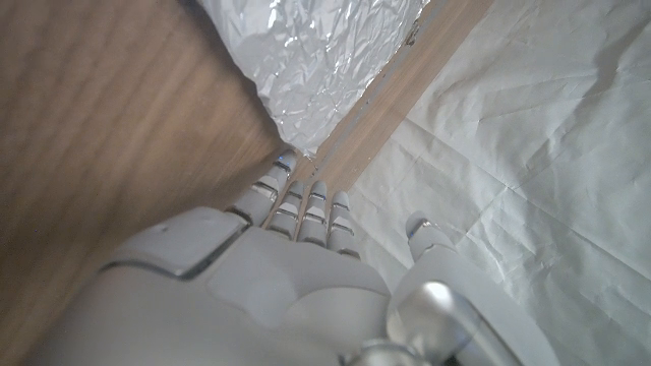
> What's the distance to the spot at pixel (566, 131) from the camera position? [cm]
40.4
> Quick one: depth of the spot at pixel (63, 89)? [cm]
7.7
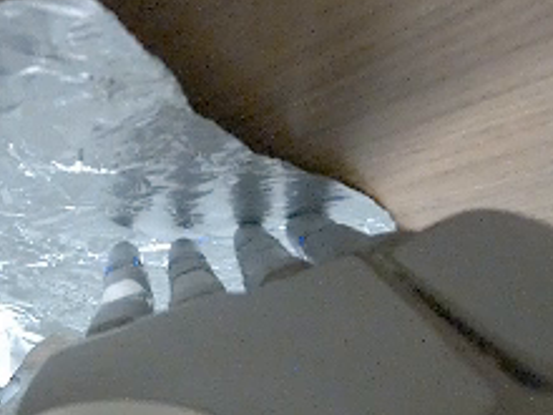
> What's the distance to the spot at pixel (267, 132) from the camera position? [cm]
14.0
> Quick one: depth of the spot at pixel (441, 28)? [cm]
11.3
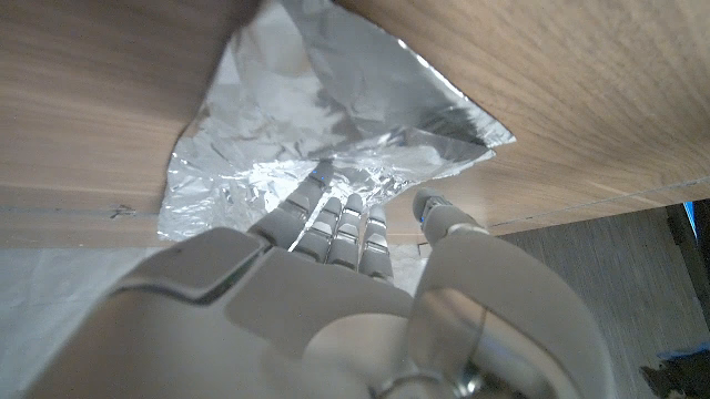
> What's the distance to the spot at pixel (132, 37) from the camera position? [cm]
8.8
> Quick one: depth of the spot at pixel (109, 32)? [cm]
8.6
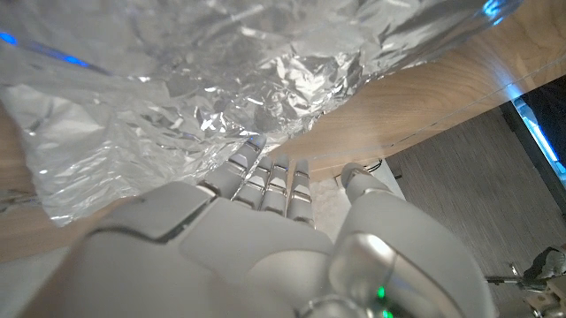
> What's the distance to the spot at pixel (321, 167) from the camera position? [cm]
47.6
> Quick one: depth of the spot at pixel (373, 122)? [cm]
30.5
